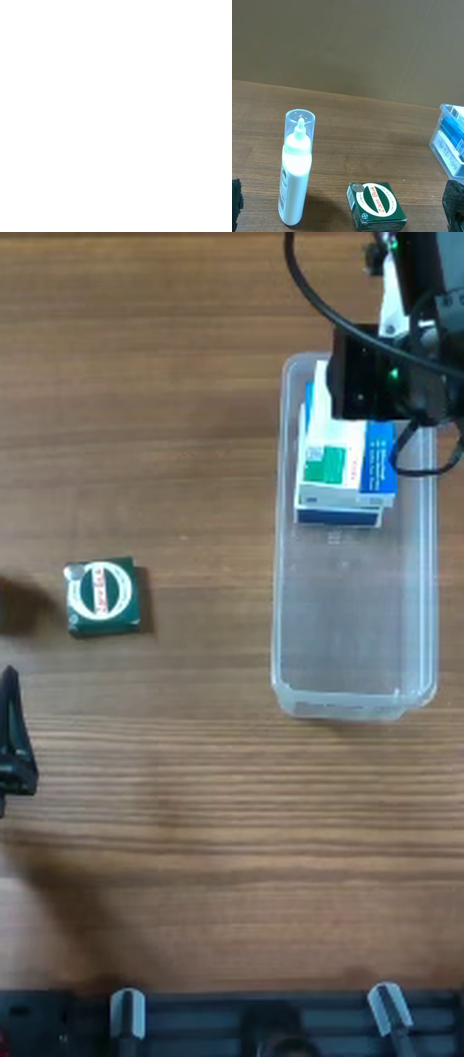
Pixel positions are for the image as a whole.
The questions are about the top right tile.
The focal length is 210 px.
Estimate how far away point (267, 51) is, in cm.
54.5
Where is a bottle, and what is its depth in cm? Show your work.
Location: (296, 168)
Opposite edges: (282, 166), (310, 168)
Size in pixels = √((310 − 282)² + (168 − 166)²) = 28 px
Physical size ≈ 2.8 cm
Depth = focal length × physical size / size in pixels = 210 × 2.8 / 28 = 21.0 cm
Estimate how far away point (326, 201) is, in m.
0.30
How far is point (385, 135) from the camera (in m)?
0.48
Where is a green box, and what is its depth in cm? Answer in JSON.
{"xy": [375, 205], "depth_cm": 27.3}
